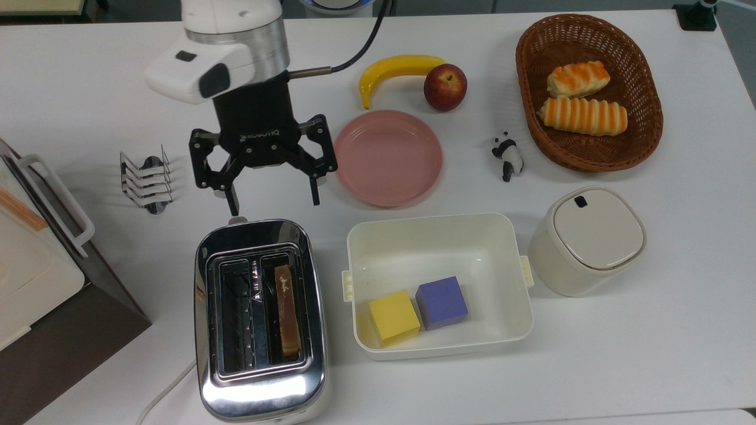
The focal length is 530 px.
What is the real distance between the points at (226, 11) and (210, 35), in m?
0.025
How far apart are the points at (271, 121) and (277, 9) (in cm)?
10.1
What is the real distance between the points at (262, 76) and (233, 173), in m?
0.125
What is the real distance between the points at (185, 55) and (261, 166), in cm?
14.8
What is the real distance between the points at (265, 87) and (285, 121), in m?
0.044
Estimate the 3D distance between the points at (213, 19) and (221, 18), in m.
0.007
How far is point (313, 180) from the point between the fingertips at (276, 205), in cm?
6.1
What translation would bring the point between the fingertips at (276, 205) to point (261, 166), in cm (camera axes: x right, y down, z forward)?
-0.7, -4.1, -4.7
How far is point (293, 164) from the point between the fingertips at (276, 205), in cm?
7.1
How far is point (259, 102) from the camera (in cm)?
48.9
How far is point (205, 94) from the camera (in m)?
0.441
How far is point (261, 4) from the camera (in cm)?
44.3
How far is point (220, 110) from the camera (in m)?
0.502
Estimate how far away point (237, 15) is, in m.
0.434
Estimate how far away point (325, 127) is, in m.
0.543
